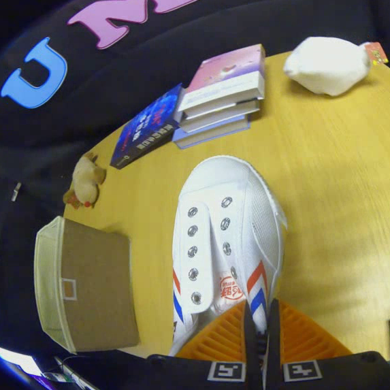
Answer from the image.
(1) Any idea how far the small plush toy at (85, 180) is from the wooden table at (388, 199)?
Solution: 75.9 cm
(2) Any idea how far the white bag at (326, 65) is from the storage box at (85, 288)?
Solution: 57.7 cm
(3) Any idea how far point (271, 176) is from point (138, 194)?
Solution: 32.1 cm
(4) Any idea how far point (357, 179) is from point (216, 53)?
Solution: 63.4 cm
